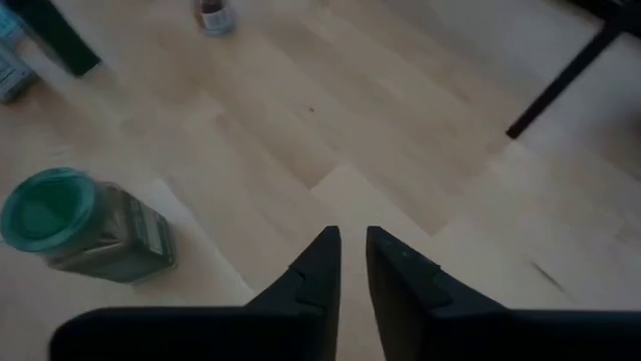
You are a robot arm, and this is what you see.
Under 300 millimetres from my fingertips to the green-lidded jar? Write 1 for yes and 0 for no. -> 1
